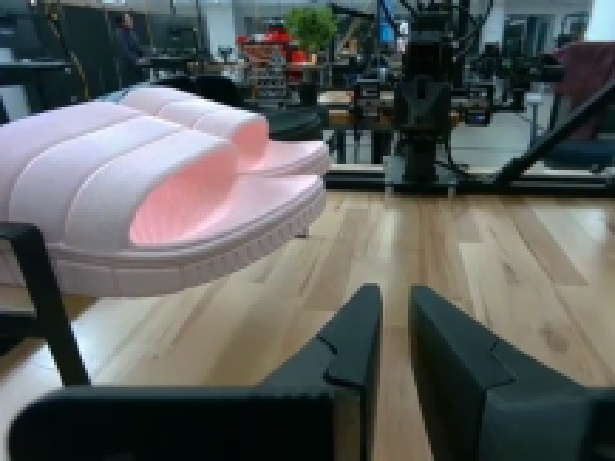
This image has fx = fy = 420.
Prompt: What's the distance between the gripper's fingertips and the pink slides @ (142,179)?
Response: approx. 12 cm

